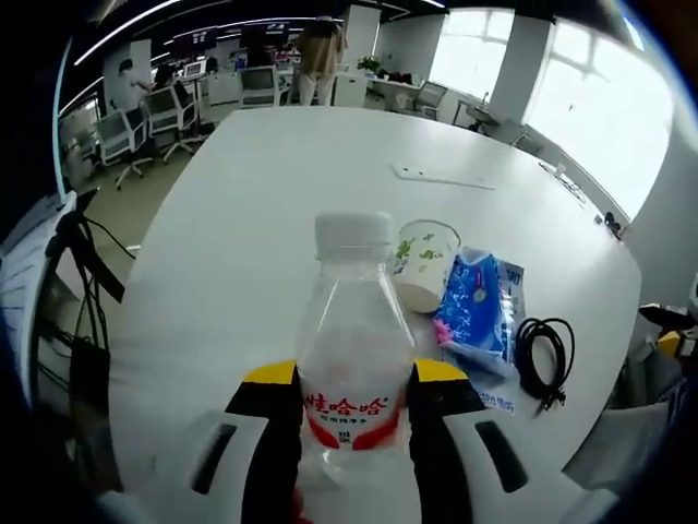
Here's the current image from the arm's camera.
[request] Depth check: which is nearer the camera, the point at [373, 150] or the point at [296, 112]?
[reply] the point at [373, 150]
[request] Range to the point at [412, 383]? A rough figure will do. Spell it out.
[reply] nine centimetres
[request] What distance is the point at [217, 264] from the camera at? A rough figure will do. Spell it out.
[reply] twenty-three centimetres
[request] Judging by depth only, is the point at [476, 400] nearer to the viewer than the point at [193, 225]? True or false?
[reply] true
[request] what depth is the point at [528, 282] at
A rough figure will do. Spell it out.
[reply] twenty-nine centimetres
